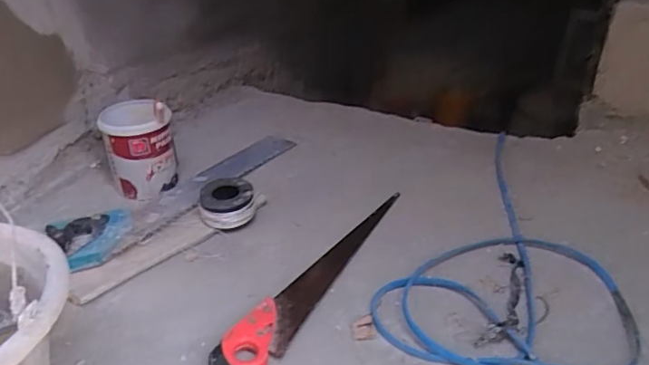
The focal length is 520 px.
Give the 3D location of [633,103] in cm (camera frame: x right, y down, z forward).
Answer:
(62.2, -15.9, 104.7)

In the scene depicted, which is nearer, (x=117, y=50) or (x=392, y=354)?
(x=392, y=354)

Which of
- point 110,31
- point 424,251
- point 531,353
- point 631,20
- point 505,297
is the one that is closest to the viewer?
point 531,353

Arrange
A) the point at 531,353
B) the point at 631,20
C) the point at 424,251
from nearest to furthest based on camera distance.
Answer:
the point at 531,353 → the point at 424,251 → the point at 631,20

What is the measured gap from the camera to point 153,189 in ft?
2.796

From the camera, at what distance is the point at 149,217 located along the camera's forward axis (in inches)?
30.89

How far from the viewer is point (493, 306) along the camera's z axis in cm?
66.6

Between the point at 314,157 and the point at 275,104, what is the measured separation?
26.6 cm

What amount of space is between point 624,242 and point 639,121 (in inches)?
15.00

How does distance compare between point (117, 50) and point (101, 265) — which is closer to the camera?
point (101, 265)

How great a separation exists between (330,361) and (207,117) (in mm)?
731

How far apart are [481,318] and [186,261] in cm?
40.0

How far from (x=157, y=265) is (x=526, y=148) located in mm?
739

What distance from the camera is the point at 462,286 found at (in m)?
0.686

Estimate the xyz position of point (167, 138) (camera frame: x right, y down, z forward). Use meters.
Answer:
(-0.254, -0.072, 0.838)

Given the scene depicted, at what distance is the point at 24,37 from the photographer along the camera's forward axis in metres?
0.770

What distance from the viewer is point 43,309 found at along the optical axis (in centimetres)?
43.1

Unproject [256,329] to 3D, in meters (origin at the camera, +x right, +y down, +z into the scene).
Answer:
(-0.078, 0.167, 0.594)

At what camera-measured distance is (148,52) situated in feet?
3.385

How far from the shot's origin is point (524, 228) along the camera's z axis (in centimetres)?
81.0

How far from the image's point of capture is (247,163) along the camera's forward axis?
959mm

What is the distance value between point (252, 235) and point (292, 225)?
62 mm
